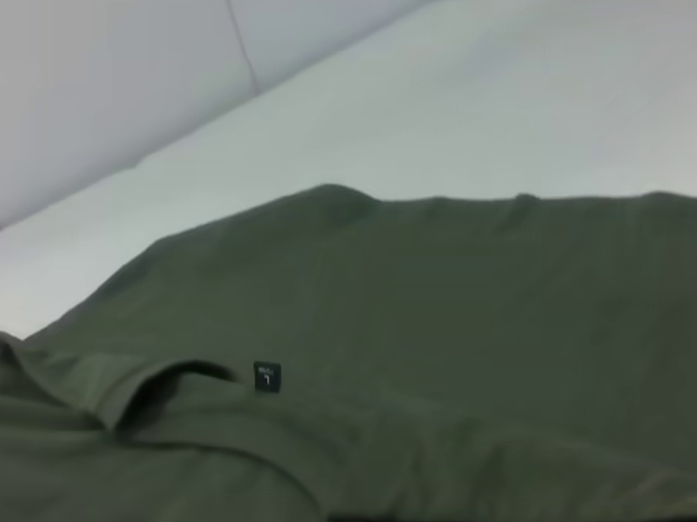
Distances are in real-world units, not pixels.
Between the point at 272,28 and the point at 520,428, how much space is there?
35.79 inches

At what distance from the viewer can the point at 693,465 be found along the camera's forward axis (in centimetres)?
34.8

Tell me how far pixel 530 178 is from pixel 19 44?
590mm

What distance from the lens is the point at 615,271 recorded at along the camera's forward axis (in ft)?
1.602

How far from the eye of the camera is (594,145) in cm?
67.6

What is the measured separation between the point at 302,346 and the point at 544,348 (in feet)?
0.458

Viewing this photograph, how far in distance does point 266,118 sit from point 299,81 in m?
0.151

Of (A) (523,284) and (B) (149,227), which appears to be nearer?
(A) (523,284)

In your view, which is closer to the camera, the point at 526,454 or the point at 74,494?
the point at 526,454

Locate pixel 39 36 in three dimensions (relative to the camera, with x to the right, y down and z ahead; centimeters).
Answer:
(-32.9, -24.0, 98.1)

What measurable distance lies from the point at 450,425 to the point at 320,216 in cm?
29.3

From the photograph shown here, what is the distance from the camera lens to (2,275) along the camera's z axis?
2.706 ft

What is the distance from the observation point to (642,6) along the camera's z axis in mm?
997

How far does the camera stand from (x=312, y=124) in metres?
0.974

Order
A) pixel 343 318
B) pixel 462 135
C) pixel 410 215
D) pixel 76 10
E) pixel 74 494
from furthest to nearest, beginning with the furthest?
pixel 76 10, pixel 462 135, pixel 410 215, pixel 343 318, pixel 74 494

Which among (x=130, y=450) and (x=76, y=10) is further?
(x=76, y=10)

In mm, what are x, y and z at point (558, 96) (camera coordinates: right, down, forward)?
(178, -140, 802)

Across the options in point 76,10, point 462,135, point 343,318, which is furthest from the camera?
point 76,10

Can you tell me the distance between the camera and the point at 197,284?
644mm

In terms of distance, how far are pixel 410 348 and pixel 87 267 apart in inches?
15.47

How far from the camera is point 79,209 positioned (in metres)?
0.948

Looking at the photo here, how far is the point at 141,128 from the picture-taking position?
1.087 m

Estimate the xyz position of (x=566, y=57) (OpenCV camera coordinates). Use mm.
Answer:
(208, -195, 907)
